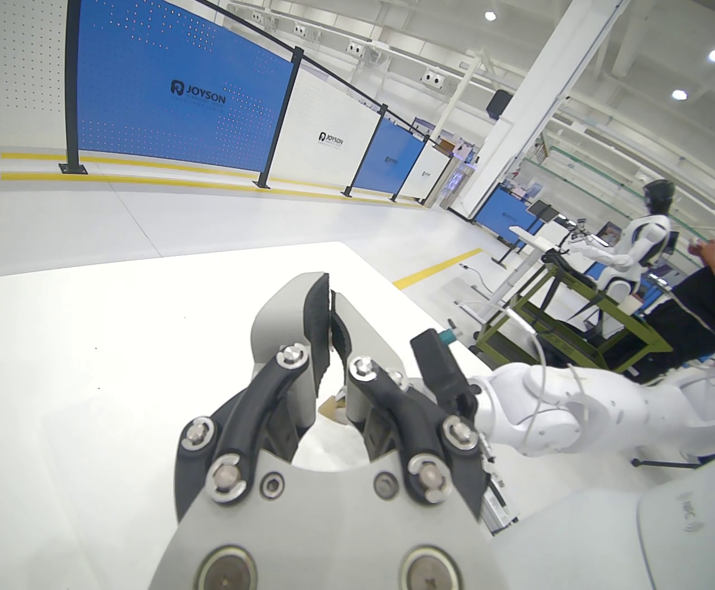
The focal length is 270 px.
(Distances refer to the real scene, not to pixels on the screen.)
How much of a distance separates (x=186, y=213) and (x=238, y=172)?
1037 mm

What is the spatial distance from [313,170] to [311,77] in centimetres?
91.2

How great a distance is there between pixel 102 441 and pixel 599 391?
0.54m

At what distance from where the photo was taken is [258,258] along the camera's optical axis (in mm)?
615

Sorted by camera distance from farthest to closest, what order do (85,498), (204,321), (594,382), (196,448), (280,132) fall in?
1. (280,132)
2. (204,321)
3. (594,382)
4. (85,498)
5. (196,448)

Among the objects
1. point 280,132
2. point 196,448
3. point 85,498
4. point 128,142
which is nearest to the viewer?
point 196,448

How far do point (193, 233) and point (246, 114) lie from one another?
121.2cm

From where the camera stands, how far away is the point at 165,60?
59.43 inches

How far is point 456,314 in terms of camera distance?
2.35 metres

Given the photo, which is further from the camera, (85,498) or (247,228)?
(247,228)

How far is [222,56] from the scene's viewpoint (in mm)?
1710

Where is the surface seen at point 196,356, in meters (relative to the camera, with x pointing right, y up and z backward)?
(-0.201, -0.083, -0.375)

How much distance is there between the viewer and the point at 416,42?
190.73 inches

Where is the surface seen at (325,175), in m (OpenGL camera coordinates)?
(-0.157, 1.498, -3.225)

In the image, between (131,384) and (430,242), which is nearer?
(131,384)

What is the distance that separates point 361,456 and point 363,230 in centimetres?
268.9

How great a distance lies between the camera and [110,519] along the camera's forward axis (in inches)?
8.57

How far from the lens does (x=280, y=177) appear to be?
278.3 cm

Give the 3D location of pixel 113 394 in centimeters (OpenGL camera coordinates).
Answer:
(-25.9, -11.1, -29.5)

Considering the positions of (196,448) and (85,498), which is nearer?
(196,448)

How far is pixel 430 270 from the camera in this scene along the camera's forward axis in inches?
112.39

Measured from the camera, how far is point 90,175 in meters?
1.54

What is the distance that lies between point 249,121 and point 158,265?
222.1cm
